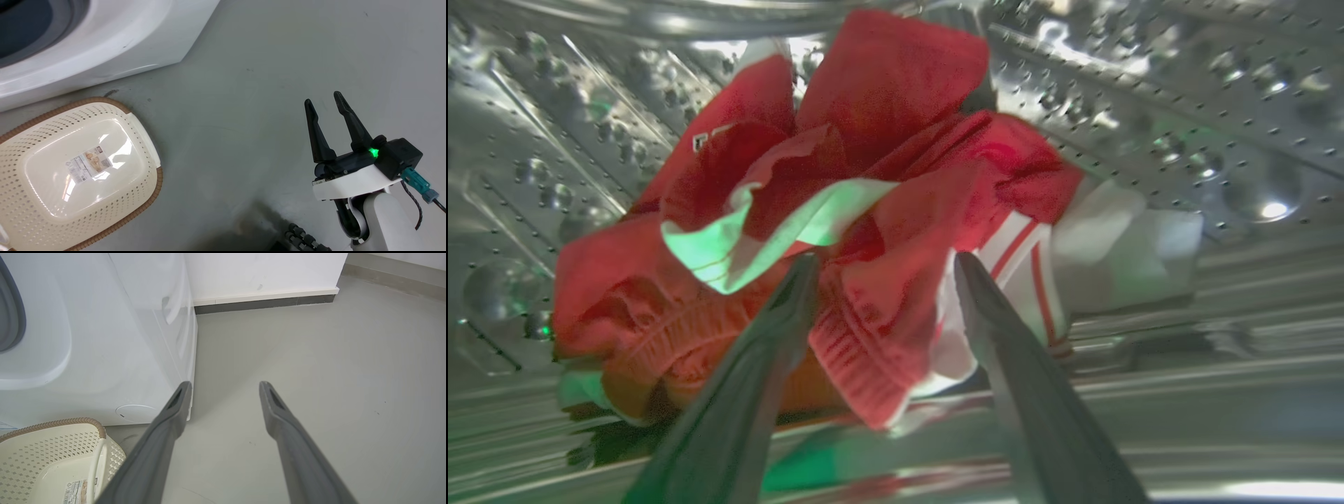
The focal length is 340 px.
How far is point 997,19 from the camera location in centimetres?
23.0
